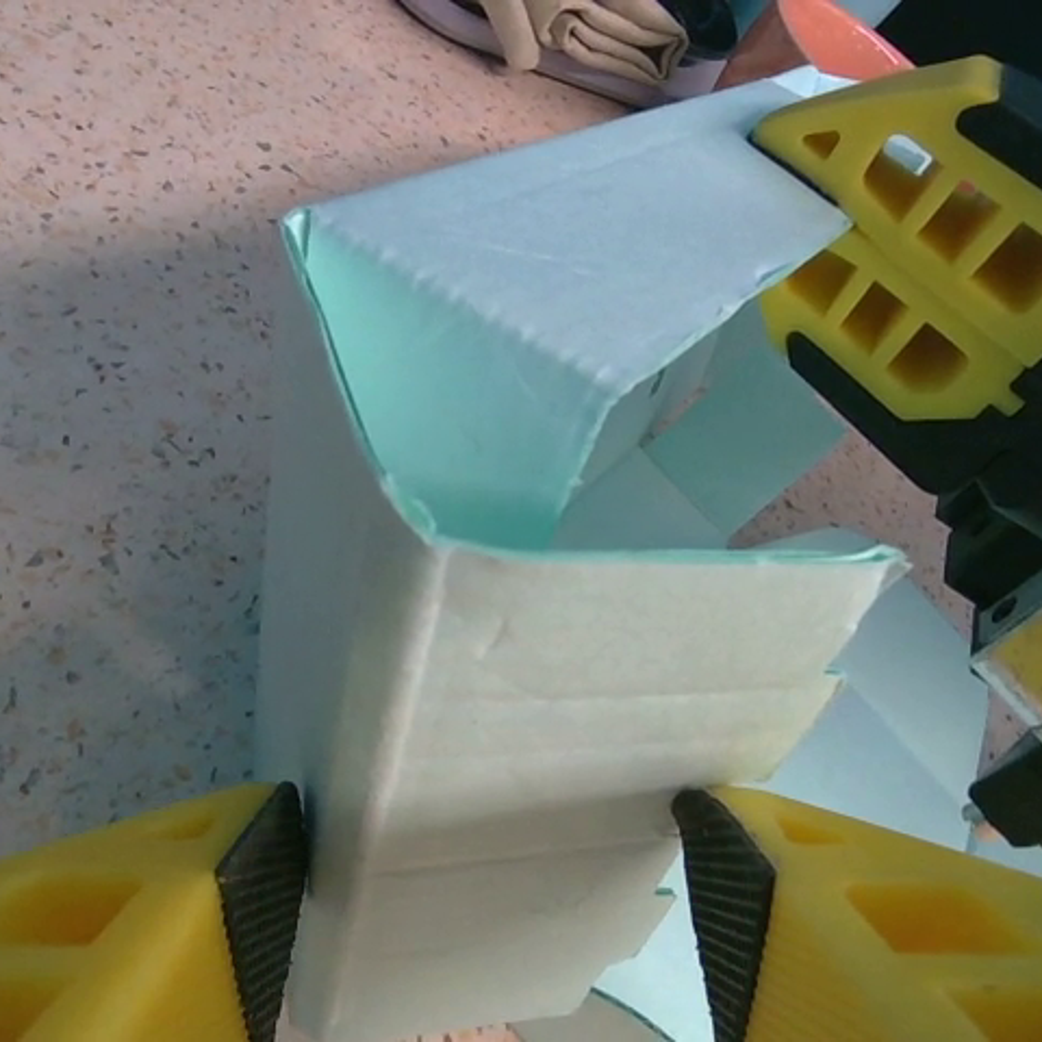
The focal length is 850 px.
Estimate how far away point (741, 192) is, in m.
0.126
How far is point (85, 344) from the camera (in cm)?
17.4
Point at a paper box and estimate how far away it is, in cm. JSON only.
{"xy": [519, 645], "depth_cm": 6.7}
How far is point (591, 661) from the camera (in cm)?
7.0
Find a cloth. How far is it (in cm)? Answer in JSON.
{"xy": [626, 37], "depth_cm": 32.9}
